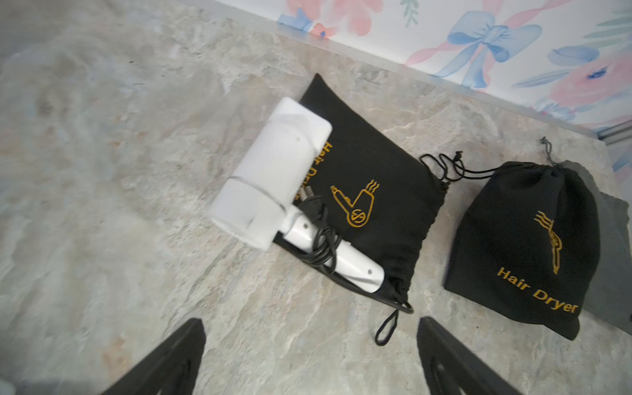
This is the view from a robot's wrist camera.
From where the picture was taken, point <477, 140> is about 40.2 centimeters away.
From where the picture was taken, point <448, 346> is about 7.5 centimeters away.
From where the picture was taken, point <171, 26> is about 28.1 centimeters away.
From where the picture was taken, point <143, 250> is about 22.0 centimeters away.
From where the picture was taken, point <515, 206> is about 29.3 centimeters away.
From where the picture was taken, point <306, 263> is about 24.9 centimeters away.
